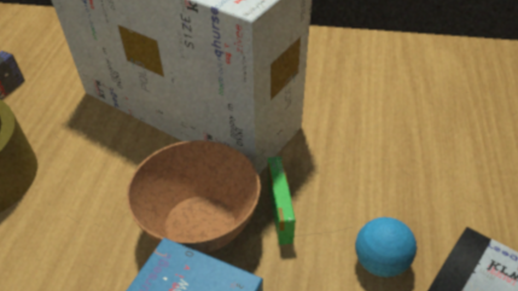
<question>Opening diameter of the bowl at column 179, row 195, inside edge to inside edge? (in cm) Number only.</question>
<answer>9</answer>
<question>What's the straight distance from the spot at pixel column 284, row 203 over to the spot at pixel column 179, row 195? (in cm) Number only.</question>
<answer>9</answer>
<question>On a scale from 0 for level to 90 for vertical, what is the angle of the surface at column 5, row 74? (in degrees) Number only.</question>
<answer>90</answer>
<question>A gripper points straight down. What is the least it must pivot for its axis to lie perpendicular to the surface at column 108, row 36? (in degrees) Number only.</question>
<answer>90</answer>
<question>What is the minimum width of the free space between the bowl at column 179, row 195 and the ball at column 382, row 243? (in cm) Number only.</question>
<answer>7</answer>
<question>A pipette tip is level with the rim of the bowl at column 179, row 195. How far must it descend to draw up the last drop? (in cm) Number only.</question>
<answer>4</answer>
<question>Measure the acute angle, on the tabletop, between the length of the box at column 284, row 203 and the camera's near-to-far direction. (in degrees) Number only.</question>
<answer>7</answer>
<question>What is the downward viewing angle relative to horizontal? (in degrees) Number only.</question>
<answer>45</answer>
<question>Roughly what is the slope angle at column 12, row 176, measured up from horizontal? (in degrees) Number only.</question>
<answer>90</answer>
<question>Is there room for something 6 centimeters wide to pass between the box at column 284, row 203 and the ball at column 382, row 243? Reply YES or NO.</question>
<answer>NO.</answer>
